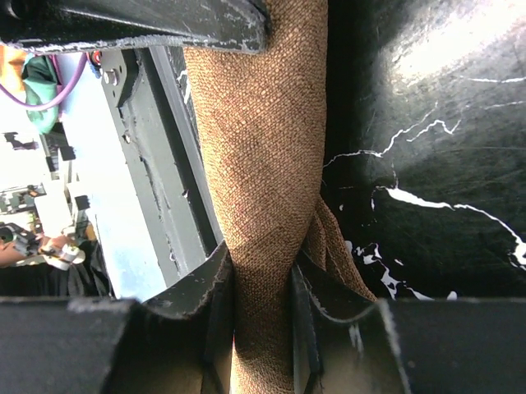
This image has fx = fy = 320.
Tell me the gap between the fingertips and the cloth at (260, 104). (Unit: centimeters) Roughly 7.3 cm.
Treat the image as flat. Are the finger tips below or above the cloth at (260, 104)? Below.
